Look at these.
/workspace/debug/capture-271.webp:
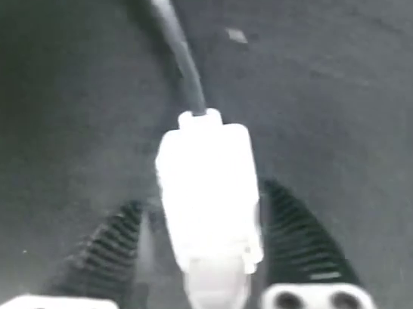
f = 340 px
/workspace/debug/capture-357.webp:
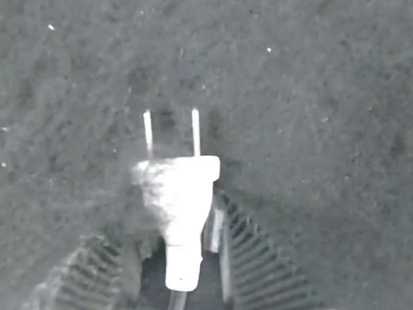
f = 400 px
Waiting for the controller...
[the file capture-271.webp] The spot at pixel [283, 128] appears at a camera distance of one hundred twenty-two millimetres.
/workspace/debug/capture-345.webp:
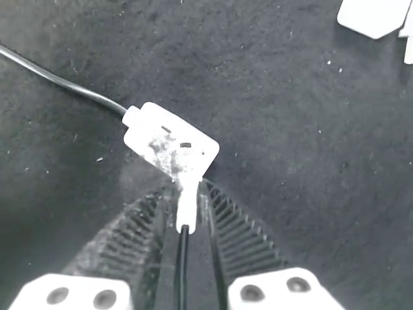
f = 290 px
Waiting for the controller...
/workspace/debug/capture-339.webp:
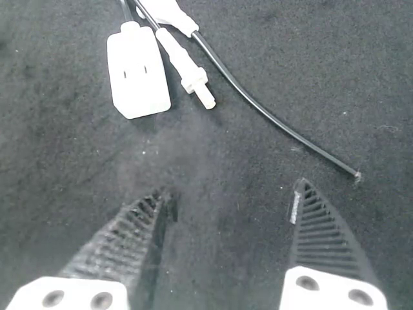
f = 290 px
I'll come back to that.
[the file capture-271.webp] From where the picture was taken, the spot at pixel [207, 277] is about one hundred twenty millimetres away.
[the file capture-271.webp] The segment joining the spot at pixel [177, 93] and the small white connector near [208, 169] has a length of twenty-eight millimetres.
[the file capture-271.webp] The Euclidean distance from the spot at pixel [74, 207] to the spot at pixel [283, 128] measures ninety-four millimetres.
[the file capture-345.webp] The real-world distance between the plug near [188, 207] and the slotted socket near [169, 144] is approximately forty-six millimetres.
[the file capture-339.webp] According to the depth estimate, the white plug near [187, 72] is one hundred sixty-two millimetres from the camera.
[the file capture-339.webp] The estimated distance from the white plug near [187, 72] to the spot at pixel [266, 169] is seventy-one millimetres.
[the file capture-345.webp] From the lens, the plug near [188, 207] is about one hundred twenty-five millimetres away.
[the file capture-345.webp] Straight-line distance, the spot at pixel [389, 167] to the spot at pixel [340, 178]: thirty-three millimetres.
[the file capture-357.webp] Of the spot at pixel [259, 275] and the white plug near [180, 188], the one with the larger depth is the white plug near [180, 188].
